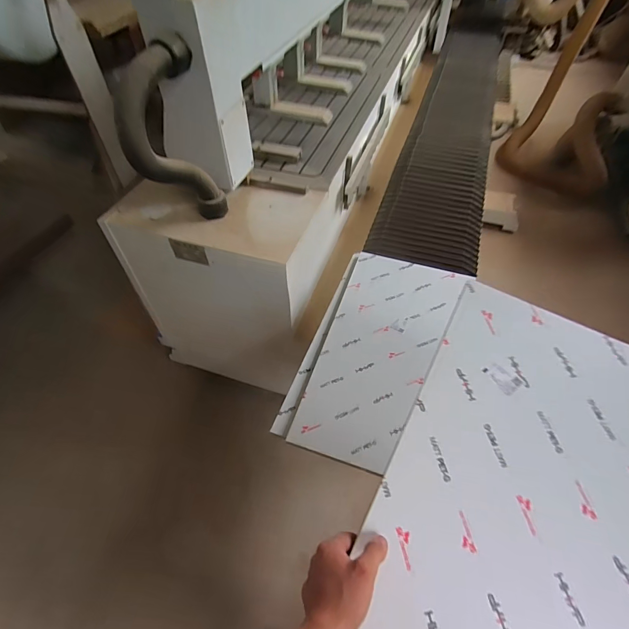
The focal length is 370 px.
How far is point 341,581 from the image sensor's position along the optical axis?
0.367 m

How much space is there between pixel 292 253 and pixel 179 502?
3.498ft

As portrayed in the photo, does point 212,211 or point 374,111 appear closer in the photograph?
point 212,211

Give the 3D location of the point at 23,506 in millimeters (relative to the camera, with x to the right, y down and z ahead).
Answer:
(-996, 658, 1263)

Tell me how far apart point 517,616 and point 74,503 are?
146.0 centimetres

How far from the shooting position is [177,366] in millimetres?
1493

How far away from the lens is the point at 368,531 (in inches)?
17.00

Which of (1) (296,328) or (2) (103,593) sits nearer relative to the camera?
(1) (296,328)

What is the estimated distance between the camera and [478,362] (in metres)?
0.533

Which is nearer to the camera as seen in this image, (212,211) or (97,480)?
(212,211)

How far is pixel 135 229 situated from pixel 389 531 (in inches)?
34.36

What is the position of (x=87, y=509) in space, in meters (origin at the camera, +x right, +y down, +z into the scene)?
(-0.817, 0.702, 1.328)

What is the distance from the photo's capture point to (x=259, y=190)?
1.037 meters

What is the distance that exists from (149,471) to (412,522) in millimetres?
1270

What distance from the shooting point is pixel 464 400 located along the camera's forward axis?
50.8 centimetres

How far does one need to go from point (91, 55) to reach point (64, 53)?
127mm

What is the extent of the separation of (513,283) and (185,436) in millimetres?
2118

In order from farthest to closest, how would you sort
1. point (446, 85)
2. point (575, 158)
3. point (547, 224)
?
point (547, 224) > point (575, 158) > point (446, 85)

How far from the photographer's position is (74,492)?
1.330 m

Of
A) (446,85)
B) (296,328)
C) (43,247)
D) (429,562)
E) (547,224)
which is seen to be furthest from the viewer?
(547,224)

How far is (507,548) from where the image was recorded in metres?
0.428

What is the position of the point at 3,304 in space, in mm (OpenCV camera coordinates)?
(-1226, -40, 1456)

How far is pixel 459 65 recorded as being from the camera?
1715 millimetres
